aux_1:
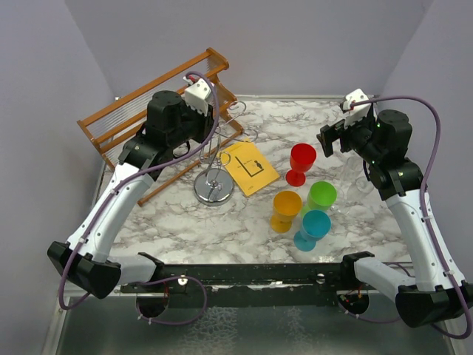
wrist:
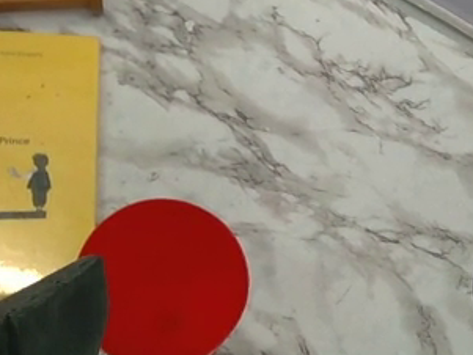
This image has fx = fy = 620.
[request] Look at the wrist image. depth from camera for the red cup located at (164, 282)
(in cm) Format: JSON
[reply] {"answer_cm": 30.2}
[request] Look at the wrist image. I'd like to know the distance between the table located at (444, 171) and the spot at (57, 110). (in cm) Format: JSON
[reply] {"answer_cm": 32.8}
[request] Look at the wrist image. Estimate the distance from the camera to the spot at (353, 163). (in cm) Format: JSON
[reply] {"answer_cm": 53.1}
